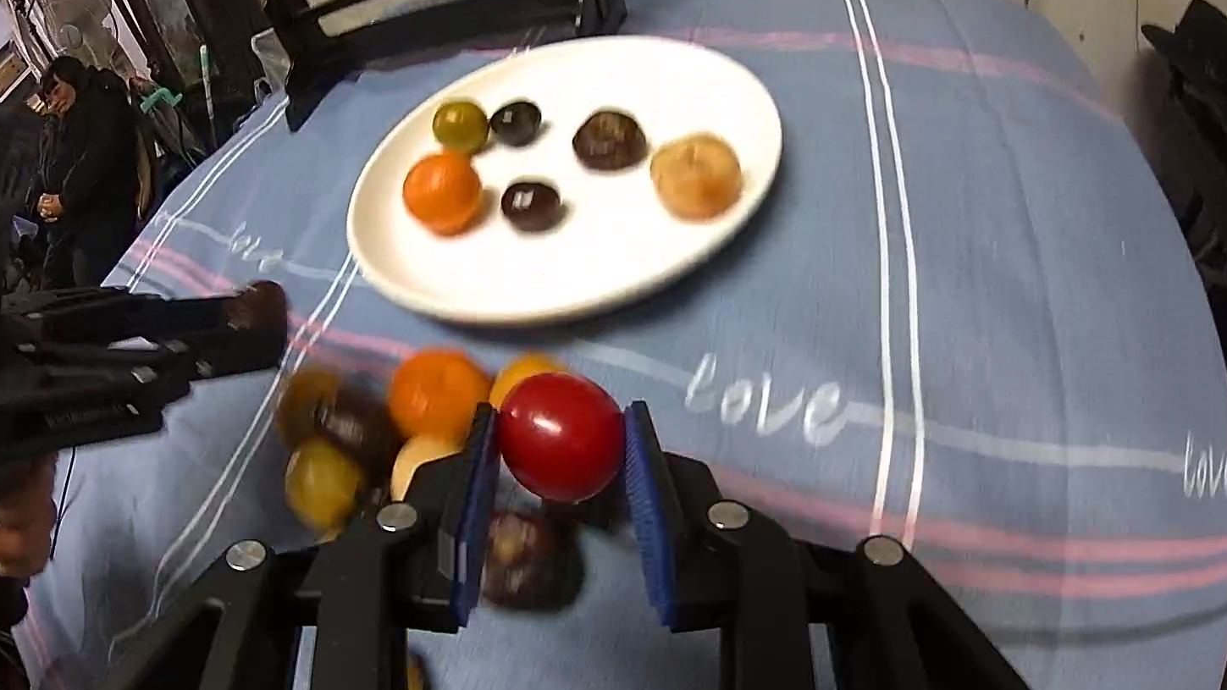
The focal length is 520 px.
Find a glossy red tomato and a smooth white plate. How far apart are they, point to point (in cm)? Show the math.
Glossy red tomato: at (560, 430), depth ≈ 11.5 cm
Smooth white plate: at (616, 247), depth ≈ 26.0 cm
Gap across the image ≈ 5.9 cm
Depth gap = 26.0 − 11.5 = 14.5 cm
Distance = √(gap across the image² + depth gap²) = √(5.9² + 14.5²) = 15.7 cm
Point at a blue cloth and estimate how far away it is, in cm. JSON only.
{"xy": [954, 342], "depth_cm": 17.1}
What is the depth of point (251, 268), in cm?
34.1
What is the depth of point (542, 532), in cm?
16.7
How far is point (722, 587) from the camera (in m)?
0.063
